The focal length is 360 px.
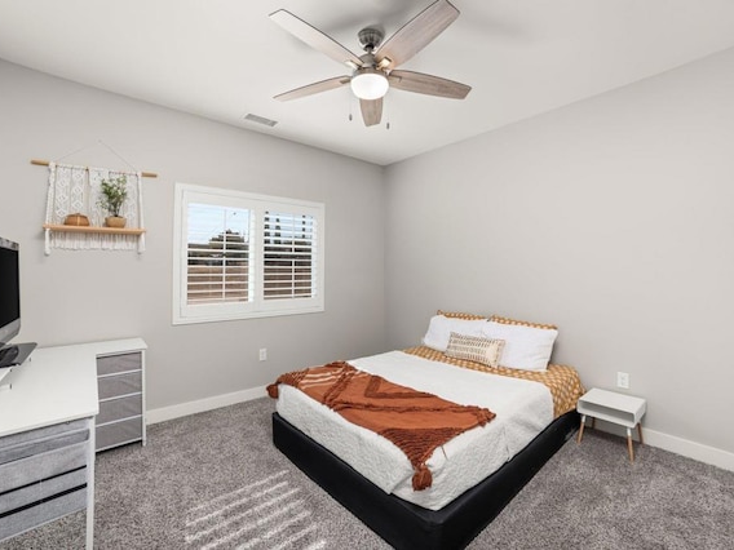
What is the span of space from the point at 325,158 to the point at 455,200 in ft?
5.25

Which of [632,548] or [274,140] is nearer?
[632,548]

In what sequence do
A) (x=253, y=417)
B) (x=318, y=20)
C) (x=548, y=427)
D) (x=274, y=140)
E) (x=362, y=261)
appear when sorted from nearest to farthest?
(x=318, y=20)
(x=548, y=427)
(x=253, y=417)
(x=274, y=140)
(x=362, y=261)

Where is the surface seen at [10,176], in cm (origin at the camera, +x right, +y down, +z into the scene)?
(-250, -69, 255)

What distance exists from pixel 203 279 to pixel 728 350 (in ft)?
13.3

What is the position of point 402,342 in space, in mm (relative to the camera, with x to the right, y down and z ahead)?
(462, 873, 4582)

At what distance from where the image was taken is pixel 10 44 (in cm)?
232

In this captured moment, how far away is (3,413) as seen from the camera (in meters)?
1.37

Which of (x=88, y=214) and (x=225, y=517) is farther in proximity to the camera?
(x=88, y=214)

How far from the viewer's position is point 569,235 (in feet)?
10.1

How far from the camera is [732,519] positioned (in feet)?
6.06

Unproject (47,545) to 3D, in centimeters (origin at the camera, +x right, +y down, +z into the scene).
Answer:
(-152, 129, 173)

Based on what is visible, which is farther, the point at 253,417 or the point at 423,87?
the point at 253,417

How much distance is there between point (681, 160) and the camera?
2.48m

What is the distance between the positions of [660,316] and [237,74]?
3.55 m

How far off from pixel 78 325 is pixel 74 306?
0.49 ft

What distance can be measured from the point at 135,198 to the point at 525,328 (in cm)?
351

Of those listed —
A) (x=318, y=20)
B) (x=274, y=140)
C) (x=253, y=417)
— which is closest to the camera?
(x=318, y=20)

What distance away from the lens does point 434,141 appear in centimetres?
390

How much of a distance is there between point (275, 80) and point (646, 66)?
2639mm

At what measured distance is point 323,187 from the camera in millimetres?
4202

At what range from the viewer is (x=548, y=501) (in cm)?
202

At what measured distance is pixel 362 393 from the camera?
2368 mm
